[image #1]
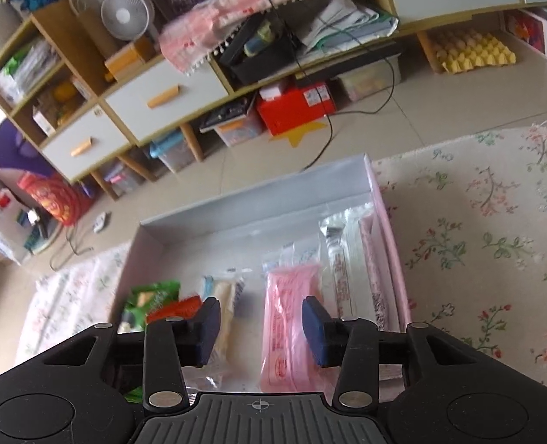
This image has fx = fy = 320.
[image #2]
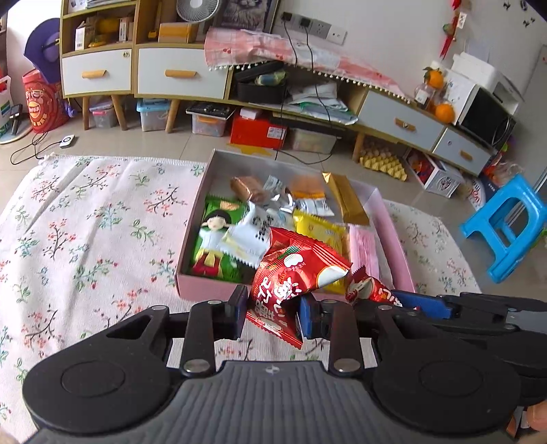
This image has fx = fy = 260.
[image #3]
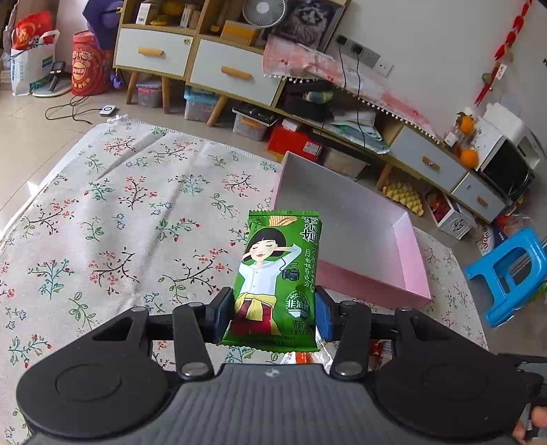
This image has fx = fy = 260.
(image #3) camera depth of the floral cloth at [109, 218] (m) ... 0.26
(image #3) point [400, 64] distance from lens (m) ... 1.02
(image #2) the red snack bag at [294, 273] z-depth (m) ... 0.13
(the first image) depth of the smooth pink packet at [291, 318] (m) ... 0.20
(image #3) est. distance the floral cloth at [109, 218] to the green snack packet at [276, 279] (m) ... 0.23
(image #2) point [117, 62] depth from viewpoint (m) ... 0.69
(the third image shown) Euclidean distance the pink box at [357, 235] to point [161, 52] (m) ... 1.02
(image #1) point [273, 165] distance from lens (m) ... 0.94
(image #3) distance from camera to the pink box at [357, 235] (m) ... 0.41
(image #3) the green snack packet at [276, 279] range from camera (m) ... 0.13
